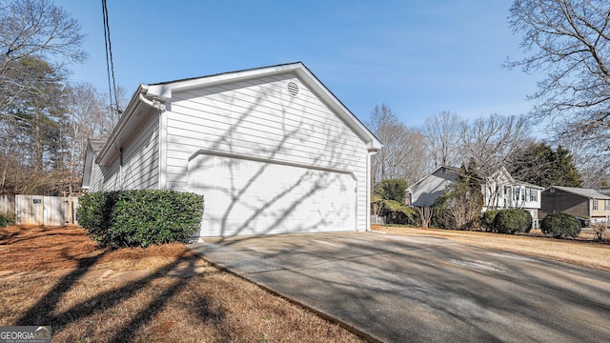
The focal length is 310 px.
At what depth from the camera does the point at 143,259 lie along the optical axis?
4.61 m

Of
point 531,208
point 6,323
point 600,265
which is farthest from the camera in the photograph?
point 531,208

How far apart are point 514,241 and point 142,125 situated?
12557 mm

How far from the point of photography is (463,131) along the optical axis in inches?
1102

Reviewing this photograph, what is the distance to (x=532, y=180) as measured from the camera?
34.5 m

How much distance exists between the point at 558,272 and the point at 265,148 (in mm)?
6666

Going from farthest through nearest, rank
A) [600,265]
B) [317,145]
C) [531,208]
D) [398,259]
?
[531,208]
[317,145]
[600,265]
[398,259]

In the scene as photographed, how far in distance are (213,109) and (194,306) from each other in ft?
18.1

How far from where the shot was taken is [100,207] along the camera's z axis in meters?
5.88

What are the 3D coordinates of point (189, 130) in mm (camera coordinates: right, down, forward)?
(-2663, -953, 7035)

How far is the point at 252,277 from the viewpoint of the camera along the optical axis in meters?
3.82

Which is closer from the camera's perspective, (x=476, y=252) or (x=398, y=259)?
(x=398, y=259)

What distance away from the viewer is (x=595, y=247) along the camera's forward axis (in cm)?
1062

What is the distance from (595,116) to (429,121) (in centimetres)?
2299

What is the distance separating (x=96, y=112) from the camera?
24.9 meters

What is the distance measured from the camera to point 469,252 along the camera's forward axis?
255 inches

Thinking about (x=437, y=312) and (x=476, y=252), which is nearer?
(x=437, y=312)

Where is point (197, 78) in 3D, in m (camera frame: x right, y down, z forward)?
(-2.49, -2.16, 7.10)

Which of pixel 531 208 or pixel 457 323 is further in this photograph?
pixel 531 208

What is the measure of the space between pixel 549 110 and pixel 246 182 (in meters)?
15.4

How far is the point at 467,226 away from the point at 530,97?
318 inches

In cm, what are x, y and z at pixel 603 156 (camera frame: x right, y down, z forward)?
(1373, -68, 1405)

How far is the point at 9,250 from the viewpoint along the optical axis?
243 inches
